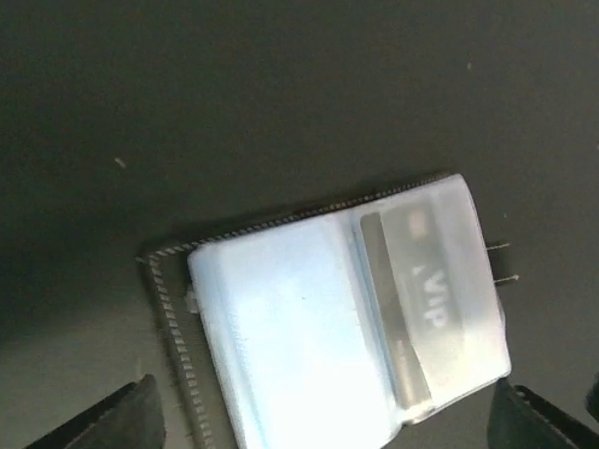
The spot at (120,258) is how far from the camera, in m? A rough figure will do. 0.15 m.
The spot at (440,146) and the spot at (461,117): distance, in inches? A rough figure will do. 1 in.
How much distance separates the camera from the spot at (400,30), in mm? 228 mm.
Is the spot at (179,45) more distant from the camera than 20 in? Nope.
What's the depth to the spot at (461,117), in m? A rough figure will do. 0.24 m.
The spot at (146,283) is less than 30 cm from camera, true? Yep.
